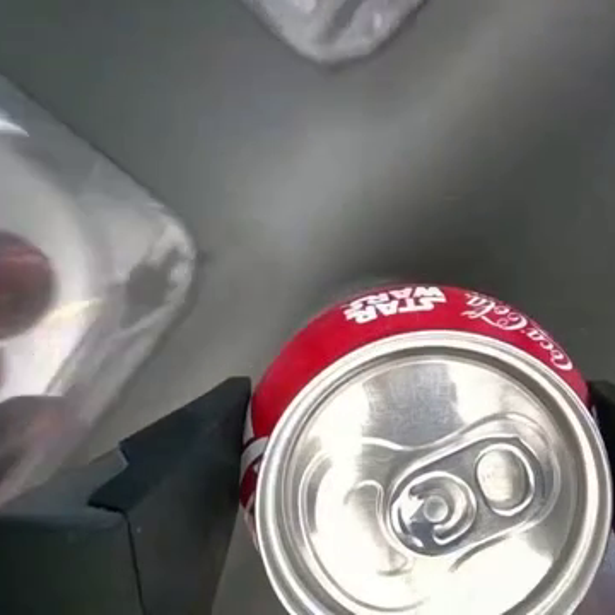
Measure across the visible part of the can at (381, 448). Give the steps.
Actual span ≈ 5.7 cm
Opposite edges: (244, 449), (603, 447)
Span in the image = √((603 - 244)² + (449 - 447)²) = 359 px
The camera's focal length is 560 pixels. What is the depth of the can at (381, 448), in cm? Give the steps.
Depth = focal length · actual span / span in the image = 560 · 5.7 / 359 = 8.9 cm
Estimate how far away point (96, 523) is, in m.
0.06
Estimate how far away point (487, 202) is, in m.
0.23
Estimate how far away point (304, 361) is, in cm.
9.0
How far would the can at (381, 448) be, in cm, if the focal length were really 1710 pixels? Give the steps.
Depth = focal length · actual span / span in the image = 1710 · 5.7 / 359 = 27.2 cm
